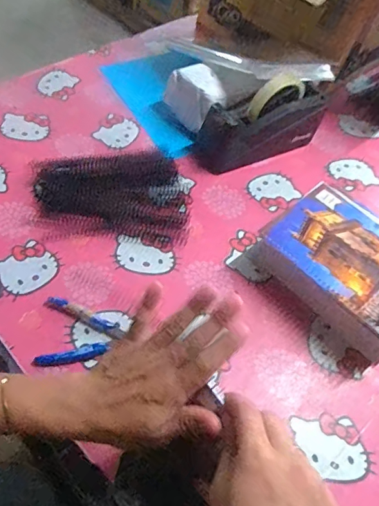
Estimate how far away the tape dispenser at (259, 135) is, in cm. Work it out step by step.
Edges: (191, 148), (327, 104)
True size ≈ 22.5 cm
Apparent size = √((327 - 191)² + (148 - 104)²) = 143 px
Focal length ≈ 460 px
Depth = focal length × true size / apparent size = 460 × 22.5 / 143 = 72.4 cm
